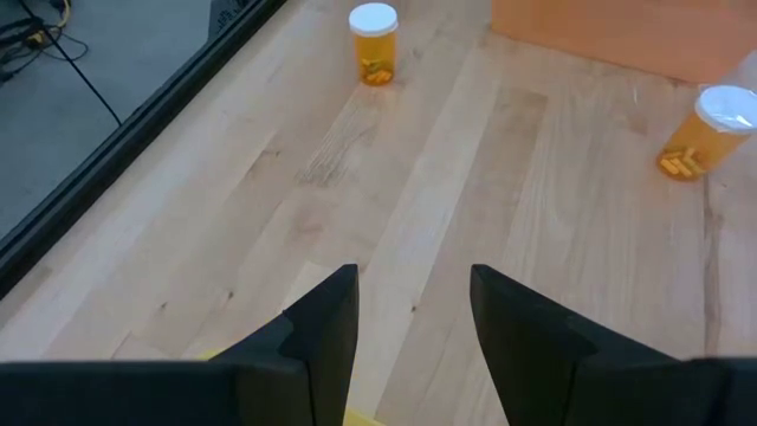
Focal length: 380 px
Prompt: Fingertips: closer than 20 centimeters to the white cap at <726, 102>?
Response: no

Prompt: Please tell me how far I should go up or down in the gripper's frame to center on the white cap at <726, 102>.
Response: 3.9 centimeters up

